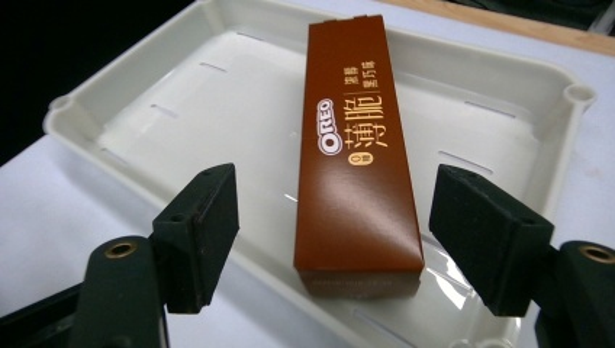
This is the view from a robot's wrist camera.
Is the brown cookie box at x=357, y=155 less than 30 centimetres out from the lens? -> yes
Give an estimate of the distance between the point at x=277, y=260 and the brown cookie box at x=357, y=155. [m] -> 0.078 metres
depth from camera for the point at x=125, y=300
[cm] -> 5.2 centimetres
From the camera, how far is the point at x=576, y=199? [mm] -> 184 millimetres
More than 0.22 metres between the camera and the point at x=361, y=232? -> no
